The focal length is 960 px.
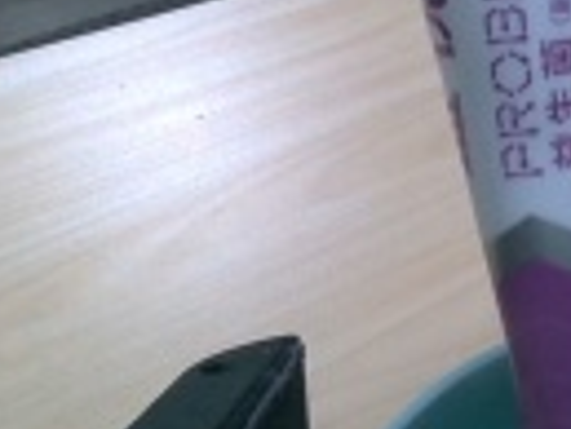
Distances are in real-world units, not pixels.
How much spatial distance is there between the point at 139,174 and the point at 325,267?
0.067 m

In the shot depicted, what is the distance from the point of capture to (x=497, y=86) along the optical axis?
73 mm

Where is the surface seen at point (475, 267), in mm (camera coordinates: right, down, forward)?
(55, 15, 279)

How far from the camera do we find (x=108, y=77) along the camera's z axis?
0.348 metres

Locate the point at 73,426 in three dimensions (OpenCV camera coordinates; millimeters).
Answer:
(-50, 52, 246)

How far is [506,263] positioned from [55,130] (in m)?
0.268

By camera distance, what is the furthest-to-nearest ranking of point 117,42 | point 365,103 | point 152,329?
point 117,42, point 365,103, point 152,329

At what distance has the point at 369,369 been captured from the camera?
0.253 m

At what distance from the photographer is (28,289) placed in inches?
11.03

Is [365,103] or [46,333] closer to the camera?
[46,333]

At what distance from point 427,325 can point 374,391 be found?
0.027 meters

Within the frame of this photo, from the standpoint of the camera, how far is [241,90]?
0.342 meters

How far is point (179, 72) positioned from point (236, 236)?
8.1cm

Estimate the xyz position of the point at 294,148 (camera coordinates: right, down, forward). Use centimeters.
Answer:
(0.4, -2.1, 32.0)

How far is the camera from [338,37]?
0.366 metres

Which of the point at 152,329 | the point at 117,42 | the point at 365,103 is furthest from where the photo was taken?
the point at 117,42

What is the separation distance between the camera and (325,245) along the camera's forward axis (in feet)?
0.944

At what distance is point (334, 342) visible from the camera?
0.856ft

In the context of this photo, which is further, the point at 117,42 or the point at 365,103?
the point at 117,42

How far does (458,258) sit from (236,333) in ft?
0.222

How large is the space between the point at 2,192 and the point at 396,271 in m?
0.116

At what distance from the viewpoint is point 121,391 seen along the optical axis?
253mm
